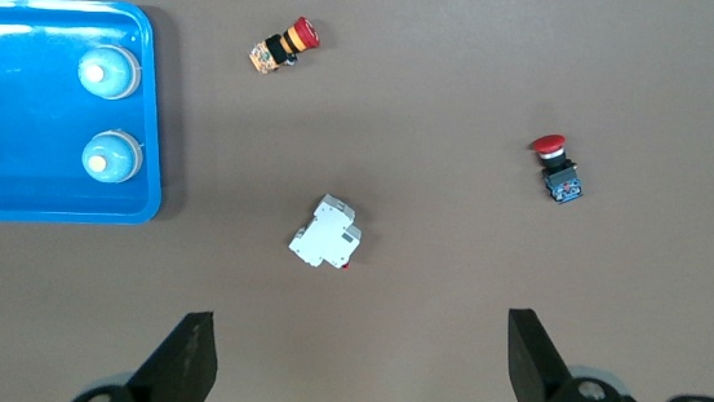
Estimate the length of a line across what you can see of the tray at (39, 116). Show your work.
Physical size: about 26.4 cm
Edges: (69, 0), (69, 221)
Apparent size = 221 - 0 = 221 px
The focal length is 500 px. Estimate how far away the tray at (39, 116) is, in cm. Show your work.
Depth = focal length * physical size / apparent size = 500 * 26.4 / 221 = 59.7 cm
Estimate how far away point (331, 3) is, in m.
0.587
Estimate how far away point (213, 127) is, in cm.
61.6
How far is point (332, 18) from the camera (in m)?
0.590
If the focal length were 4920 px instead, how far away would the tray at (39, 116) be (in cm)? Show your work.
Depth = focal length * physical size / apparent size = 4920 * 26.4 / 221 = 587.7 cm
